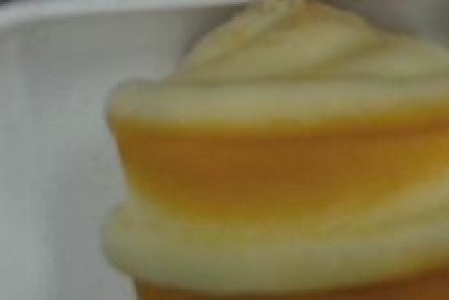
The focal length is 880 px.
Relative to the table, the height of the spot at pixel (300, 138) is 0.040 m.
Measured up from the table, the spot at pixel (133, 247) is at 0.034 m.
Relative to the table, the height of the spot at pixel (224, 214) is 0.040 m.
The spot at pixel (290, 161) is 0.040 m above the table.
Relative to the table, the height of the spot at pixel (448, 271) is 0.040 m.
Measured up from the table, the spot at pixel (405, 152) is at 0.039 m.
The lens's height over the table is 0.143 m.
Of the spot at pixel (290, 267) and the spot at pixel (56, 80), the spot at pixel (56, 80) is lower.
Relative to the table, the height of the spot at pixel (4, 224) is 0.000 m.
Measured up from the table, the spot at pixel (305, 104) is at 0.038 m.
